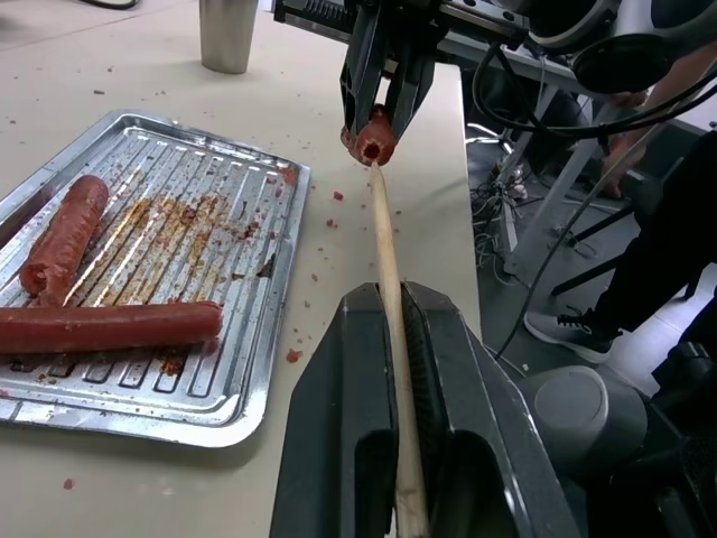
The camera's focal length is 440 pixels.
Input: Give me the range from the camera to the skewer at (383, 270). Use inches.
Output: 4 inches
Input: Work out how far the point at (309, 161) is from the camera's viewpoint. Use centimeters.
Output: 34 centimeters
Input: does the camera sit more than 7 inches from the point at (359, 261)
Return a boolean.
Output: True
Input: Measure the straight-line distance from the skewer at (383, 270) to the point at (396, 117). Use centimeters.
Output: 13 centimeters
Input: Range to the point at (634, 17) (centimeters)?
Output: 24 centimeters
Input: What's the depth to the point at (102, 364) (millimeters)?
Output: 171 millimeters
